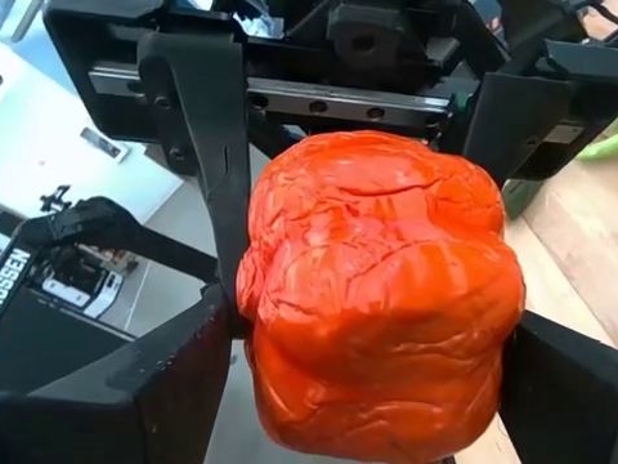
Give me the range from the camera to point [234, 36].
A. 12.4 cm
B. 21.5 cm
A.
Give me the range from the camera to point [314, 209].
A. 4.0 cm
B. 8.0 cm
B.
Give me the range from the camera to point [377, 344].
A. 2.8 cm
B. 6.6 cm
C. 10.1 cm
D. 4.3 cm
B.
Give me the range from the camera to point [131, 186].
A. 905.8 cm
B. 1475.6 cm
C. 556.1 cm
C.
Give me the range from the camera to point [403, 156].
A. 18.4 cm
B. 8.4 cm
B.
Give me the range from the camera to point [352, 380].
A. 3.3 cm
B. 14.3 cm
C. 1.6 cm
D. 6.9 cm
D.
